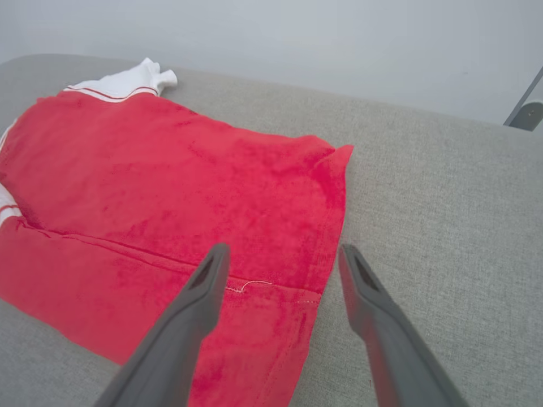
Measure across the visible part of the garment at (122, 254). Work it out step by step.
Physical span ≈ 25.3 cm
Edge pixels: (83, 346), (185, 108)
Span in pixels = sqrt((185 - 83)^2 + (346 - 108)^2) = 259 px
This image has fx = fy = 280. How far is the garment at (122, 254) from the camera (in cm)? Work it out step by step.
Depth = focal length * physical span / span in pixels = 280 * 25.3 / 259 = 27.4 cm
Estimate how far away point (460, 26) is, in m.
0.397
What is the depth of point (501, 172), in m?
0.271
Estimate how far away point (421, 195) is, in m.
0.254
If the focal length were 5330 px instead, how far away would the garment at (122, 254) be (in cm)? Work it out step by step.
Depth = focal length * physical span / span in pixels = 5330 * 25.3 / 259 = 520.7 cm
